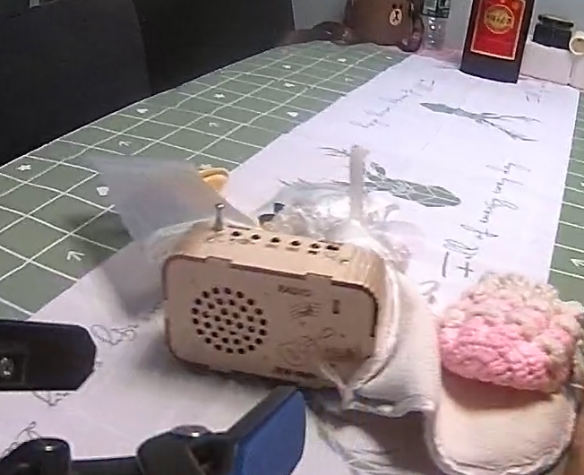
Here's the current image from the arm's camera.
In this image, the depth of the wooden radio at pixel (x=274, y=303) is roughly 0.341m.
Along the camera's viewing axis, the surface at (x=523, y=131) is 0.799m out.
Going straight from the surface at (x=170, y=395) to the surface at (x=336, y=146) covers 0.402m.
